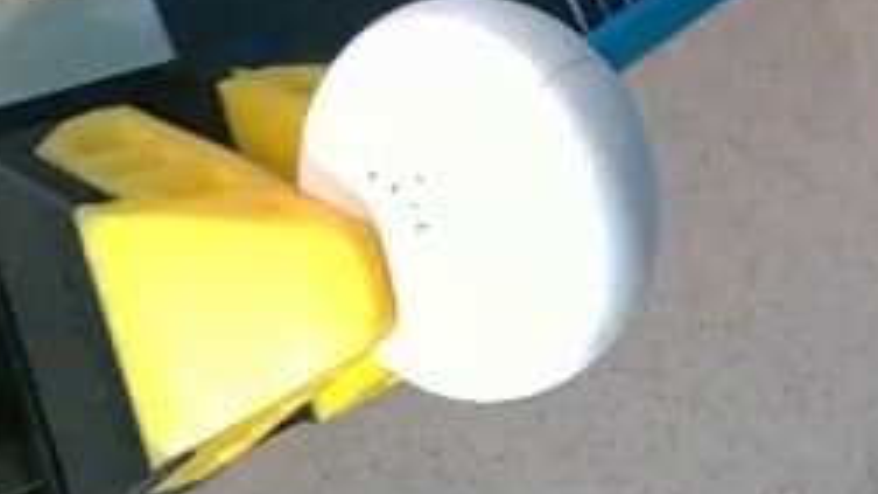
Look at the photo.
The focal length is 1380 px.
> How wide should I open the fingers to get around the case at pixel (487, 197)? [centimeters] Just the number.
3.4
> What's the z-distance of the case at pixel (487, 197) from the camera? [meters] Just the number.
0.154
